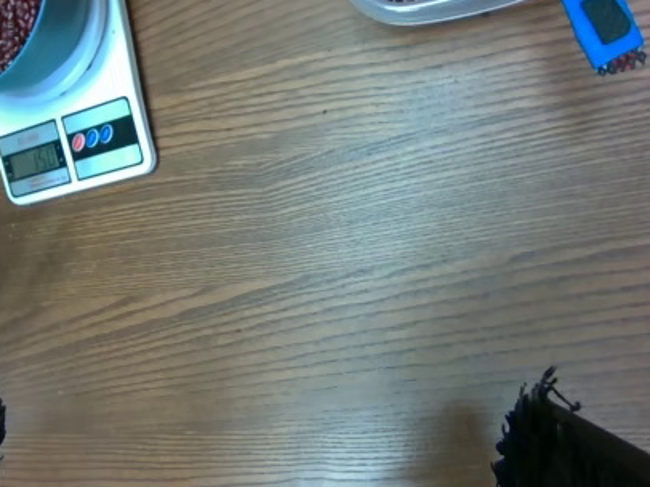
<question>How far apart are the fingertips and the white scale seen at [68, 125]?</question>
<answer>395mm</answer>
